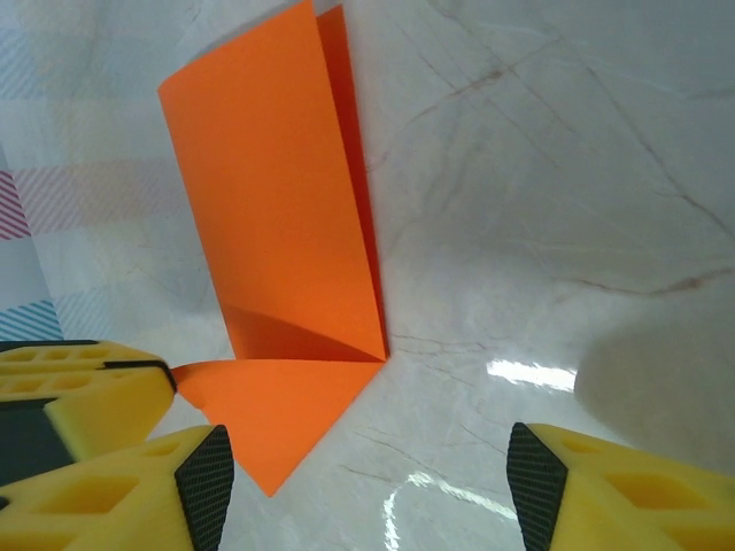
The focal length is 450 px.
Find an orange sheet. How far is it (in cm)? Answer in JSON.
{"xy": [261, 111], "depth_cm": 14.4}
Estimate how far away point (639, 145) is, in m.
0.078
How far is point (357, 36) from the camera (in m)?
0.115
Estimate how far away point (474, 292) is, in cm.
11.1
